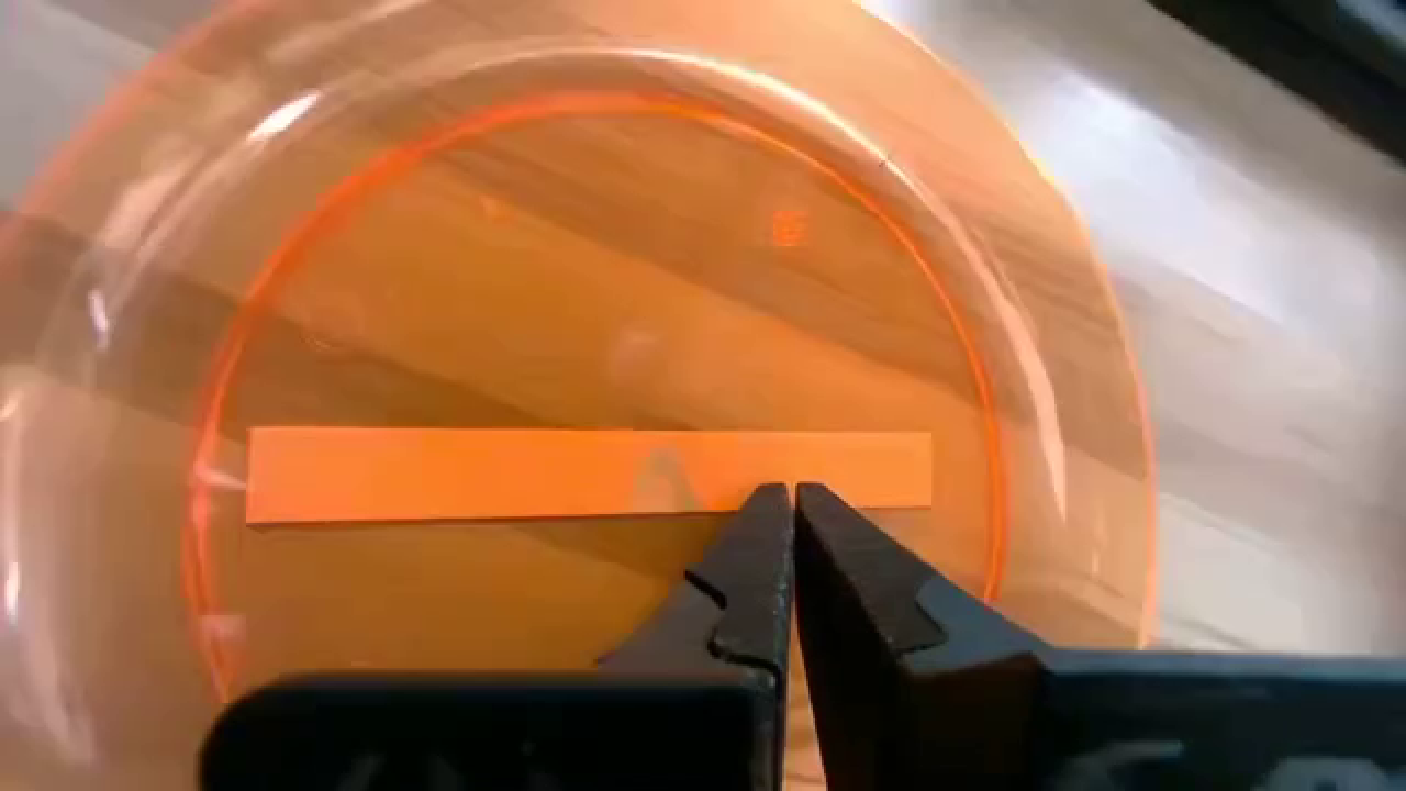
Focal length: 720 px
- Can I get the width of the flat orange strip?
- 0.012 meters.
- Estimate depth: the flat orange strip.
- 0.089 meters.
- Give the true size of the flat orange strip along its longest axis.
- 0.097 meters.
